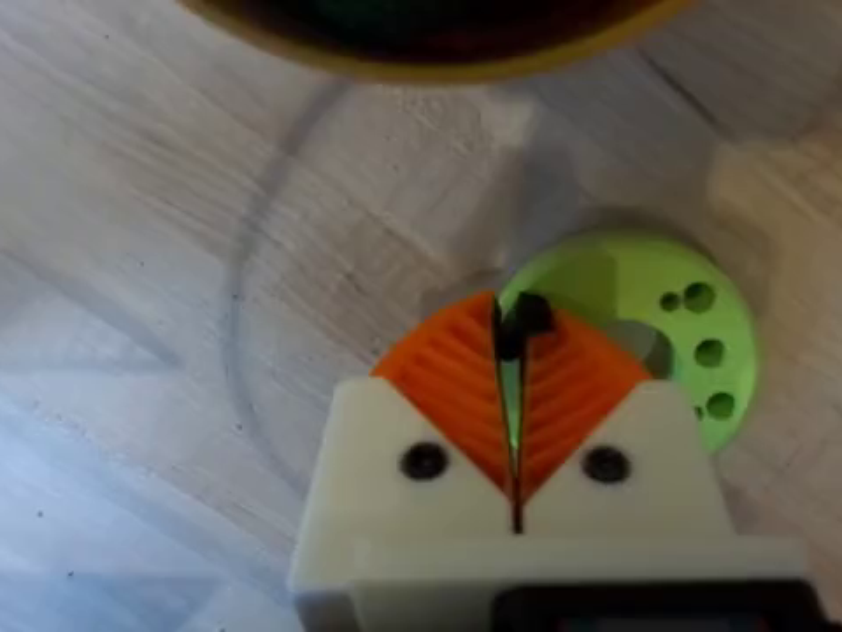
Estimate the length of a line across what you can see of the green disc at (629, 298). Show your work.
Actual size ≈ 7.8 cm
Edge pixels: (556, 248), (755, 385)
Apparent size = sqrt((755 - 556)^2 + (385 - 248)^2) = 242 px
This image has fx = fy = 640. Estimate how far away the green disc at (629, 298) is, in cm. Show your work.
Depth = focal length * actual size / apparent size = 640 * 7.8 / 242 = 20.6 cm
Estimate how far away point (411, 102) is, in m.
0.203
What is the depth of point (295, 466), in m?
0.239
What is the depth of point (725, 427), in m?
0.209
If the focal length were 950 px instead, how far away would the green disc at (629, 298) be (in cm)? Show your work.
Depth = focal length * actual size / apparent size = 950 * 7.8 / 242 = 30.6 cm
